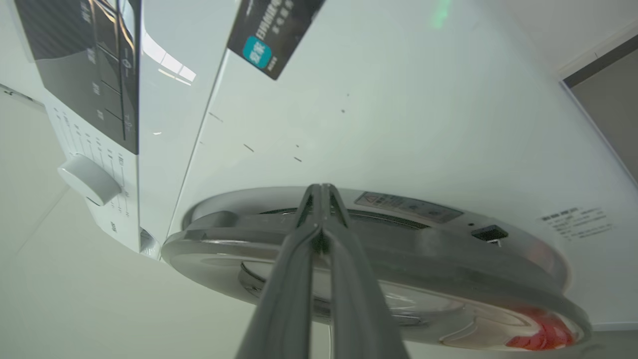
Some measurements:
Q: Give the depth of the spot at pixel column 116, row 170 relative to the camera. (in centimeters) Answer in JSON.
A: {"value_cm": 22.3}
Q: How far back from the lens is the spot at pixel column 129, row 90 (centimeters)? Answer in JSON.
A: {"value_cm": 14.4}
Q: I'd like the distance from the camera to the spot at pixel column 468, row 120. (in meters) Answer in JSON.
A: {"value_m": 0.116}
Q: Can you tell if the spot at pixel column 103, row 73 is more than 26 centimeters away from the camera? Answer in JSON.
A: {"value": false}
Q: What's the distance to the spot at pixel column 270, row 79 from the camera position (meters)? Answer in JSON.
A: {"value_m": 0.118}
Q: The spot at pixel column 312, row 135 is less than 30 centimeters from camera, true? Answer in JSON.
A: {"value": true}
